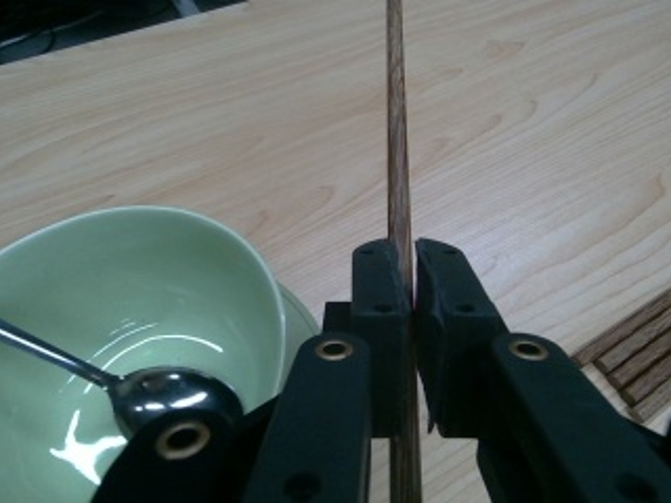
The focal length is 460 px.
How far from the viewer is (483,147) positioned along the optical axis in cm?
29.3

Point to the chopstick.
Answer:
(397,158)

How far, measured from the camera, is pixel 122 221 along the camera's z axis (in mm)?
178

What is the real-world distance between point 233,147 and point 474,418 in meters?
0.256

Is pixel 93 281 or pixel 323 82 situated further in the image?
pixel 323 82

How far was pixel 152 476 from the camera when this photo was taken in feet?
0.176

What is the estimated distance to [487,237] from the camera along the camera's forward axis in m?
0.251

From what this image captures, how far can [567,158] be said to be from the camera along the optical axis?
0.937 ft

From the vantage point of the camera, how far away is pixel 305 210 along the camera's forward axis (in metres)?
0.267

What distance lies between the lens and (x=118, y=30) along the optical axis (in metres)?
1.541

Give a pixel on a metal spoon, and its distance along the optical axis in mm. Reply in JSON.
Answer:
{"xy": [139, 388], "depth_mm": 171}

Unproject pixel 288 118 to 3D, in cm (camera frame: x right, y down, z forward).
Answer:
(-3.2, -9.2, 31.5)

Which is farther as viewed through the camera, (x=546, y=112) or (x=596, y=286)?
(x=546, y=112)

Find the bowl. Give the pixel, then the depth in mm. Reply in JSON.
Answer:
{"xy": [40, 315], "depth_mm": 180}

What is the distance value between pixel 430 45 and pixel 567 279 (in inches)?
9.01

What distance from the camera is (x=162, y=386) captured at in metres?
0.172

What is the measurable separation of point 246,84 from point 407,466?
31.3 cm

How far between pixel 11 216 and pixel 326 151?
187mm

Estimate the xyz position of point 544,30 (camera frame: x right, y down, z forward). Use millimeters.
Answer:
(177, -188, 375)

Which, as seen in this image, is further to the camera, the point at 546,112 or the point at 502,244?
the point at 546,112
